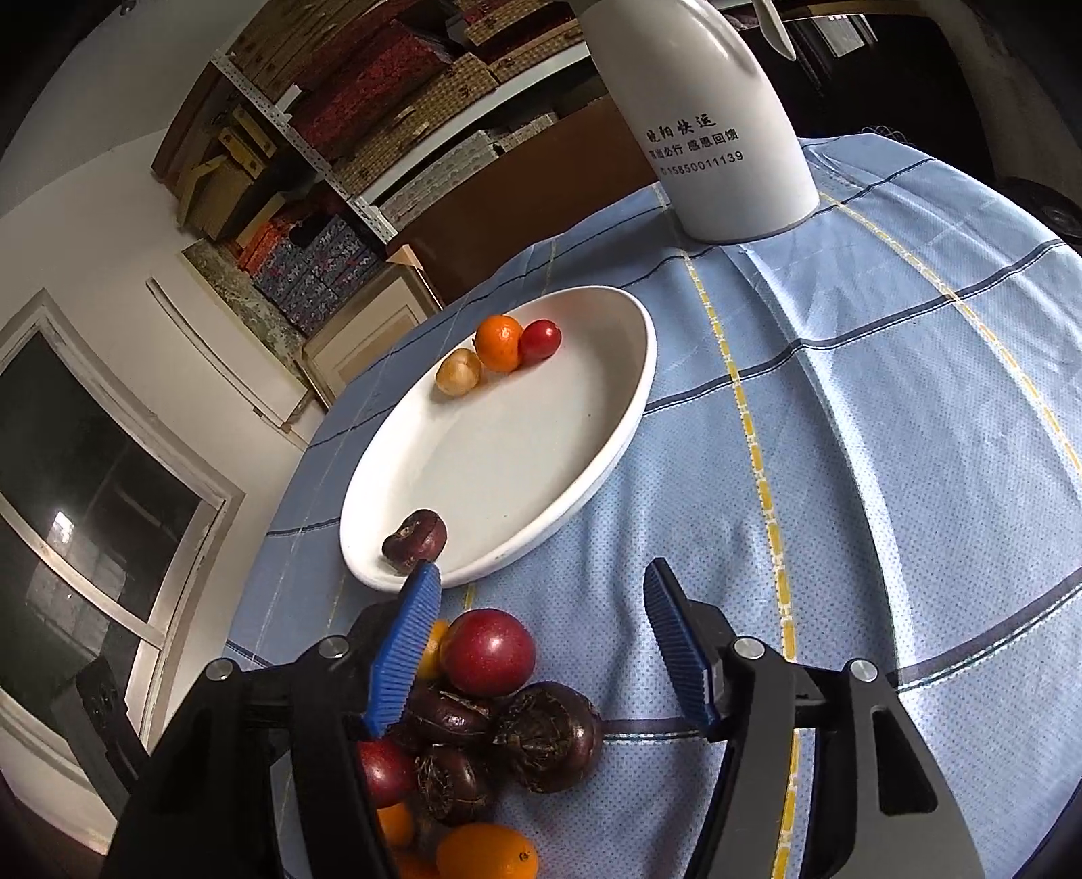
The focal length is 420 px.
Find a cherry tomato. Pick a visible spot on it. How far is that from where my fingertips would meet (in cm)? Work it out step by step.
Where the fingertips would meet: pixel (547, 575), depth ~ 12.9 cm
Cherry tomato: pixel (539, 340), depth ~ 29.9 cm
Forward = object depth - fingertip depth = 29.9 - 12.9 = 17.0 cm
Right of the fingertips ~ -0.4 cm
Down from the fingertips ~ -12.5 cm
Total distance = sqrt(forward**2 + right**2 + down**2) = sqrt(17.0**2 + (-0.4)**2 + (-12.5)**2) = 21.1 cm
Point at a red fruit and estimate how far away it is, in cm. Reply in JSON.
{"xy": [487, 653], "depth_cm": 14.9}
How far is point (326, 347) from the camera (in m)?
1.289
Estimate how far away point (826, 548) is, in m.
0.126
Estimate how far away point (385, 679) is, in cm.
7.2
